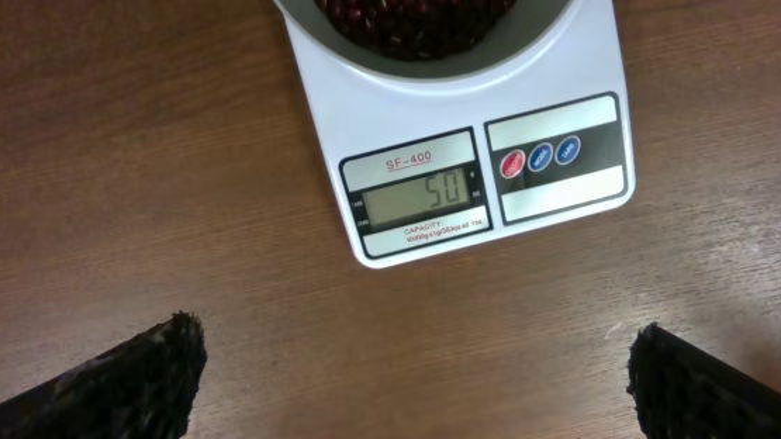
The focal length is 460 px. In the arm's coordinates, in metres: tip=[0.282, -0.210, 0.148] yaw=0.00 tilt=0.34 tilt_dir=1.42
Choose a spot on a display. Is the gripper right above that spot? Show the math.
Display: pixel (435, 192)
Where the gripper would land: (409, 219)
Error right in the picture ≈ 0.013 m
Error up in the picture ≈ 0.014 m
Picture right, in the arm's axes = (cos(yaw), sin(yaw)) = (cos(0.00), sin(0.00)) = (1.000, 0.000)
Picture up, in the arm's axes = (-sin(yaw), cos(yaw)) = (0.000, 1.000)
Move = error right × picture right + error up × picture up = 0.013 × (1.000, 0.000) + 0.014 × (0.000, 1.000) = (0.013, 0.014) m
Target = tip + move = (0.282, -0.210) + (0.013, 0.014) = (0.295, -0.196) m
Length of the move = √(0.013² + 0.014²) = 0.019 m
Lined up (within 0.02 m)? 0.019 < 0.02, so yes
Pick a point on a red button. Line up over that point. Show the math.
Red button: pixel (514, 159)
Where the gripper would land: (409, 219)
Error right in the picture ≈ 0.053 m
Error up in the picture ≈ 0.031 m
Picture right, in the arm's axes = (cos(yaw), sin(yaw)) = (cos(0.00), sin(0.00)) = (1.000, 0.000)
Picture up, in the arm's axes = (-sin(yaw), cos(yaw)) = (0.000, 1.000)
Move = error right × picture right + error up × picture up = 0.053 × (1.000, 0.000) + 0.031 × (0.000, 1.000) = (0.053, 0.031) m
Target = tip + move = (0.282, -0.210) + (0.053, 0.031) = (0.335, -0.179) m
Length of the move = √(0.053² + 0.031²) = 0.061 m
Lined up before the move (within 0.02 m)? 0.061 ≥ 0.02, so no
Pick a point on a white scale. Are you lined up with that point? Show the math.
White scale: pixel (486, 159)
Where the gripper would land: (409, 219)
Error right in the picture ≈ 0.038 m
Error up in the picture ≈ 0.031 m
Picture right, in the arm's axes = (cos(yaw), sin(yaw)) = (cos(0.00), sin(0.00)) = (1.000, 0.000)
Picture up, in the arm's axes = (-sin(yaw), cos(yaw)) = (0.000, 1.000)
Move = error right × picture right + error up × picture up = 0.038 × (1.000, 0.000) + 0.031 × (0.000, 1.000) = (0.038, 0.031) m
Target = tip + move = (0.282, -0.210) + (0.038, 0.031) = (0.320, -0.179) m
Length of the move = √(0.038² + 0.031²) = 0.049 m
Lined up (within 0.02 m)? 0.049 ≥ 0.02, so no
